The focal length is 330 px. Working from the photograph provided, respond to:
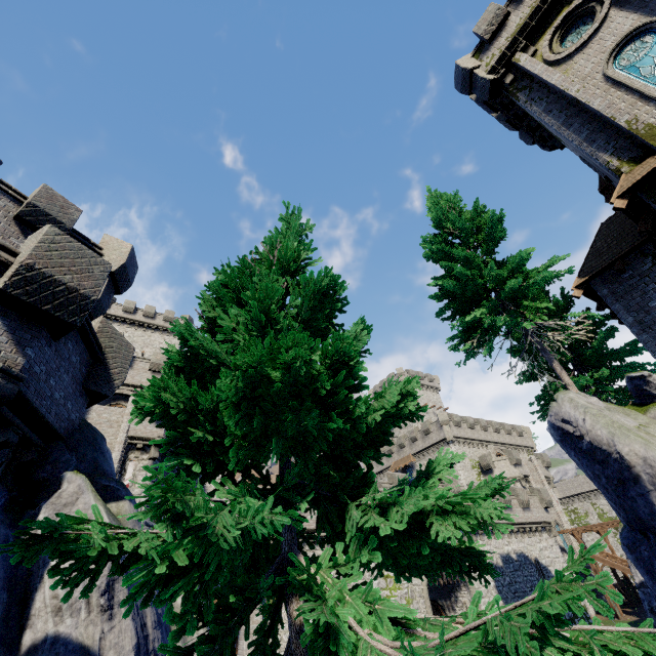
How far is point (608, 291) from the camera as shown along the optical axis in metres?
13.1

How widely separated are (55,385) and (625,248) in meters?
18.8

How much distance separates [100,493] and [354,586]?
22.3 feet

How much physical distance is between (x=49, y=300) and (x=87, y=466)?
3.88 meters

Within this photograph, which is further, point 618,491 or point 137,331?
point 137,331

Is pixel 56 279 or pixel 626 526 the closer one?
pixel 56 279

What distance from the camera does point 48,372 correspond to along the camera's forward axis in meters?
6.85

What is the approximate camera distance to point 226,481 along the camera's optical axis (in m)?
3.47

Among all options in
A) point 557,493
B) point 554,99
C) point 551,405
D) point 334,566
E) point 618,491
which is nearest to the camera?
point 334,566

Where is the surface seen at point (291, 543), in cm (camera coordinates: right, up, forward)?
(-41, -245, 373)

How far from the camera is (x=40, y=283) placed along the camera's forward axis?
623cm

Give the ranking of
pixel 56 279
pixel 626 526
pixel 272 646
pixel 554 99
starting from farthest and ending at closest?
pixel 554 99 → pixel 626 526 → pixel 56 279 → pixel 272 646

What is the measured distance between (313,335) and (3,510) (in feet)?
20.7

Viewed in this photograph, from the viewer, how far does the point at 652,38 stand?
37.1 feet

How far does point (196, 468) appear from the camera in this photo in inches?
129

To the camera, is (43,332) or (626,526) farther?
(626,526)

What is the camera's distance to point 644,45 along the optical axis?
11484 mm

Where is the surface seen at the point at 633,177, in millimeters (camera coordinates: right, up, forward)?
(9744, 4782, 10445)

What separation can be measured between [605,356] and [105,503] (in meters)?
18.2

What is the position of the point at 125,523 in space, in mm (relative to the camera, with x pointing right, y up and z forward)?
(-4243, -4093, 6875)

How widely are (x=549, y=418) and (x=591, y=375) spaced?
6593mm

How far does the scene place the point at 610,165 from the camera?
11602 millimetres

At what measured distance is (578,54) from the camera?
13.5 m
